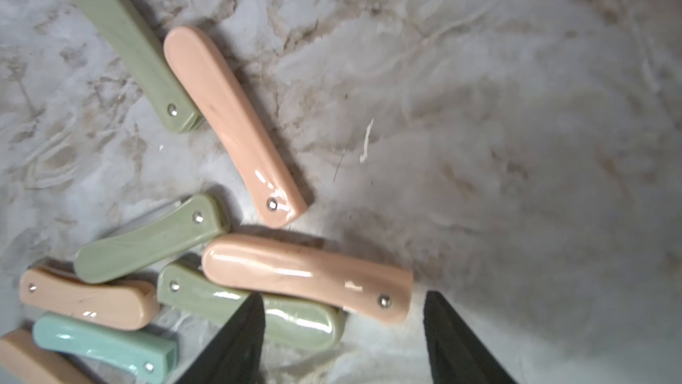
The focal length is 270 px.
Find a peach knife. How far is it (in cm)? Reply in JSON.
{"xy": [246, 262], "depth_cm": 12.3}
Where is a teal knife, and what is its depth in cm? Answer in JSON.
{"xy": [140, 353], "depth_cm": 14.3}
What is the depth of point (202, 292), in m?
0.132
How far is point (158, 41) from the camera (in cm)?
13.3
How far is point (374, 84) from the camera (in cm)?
11.4
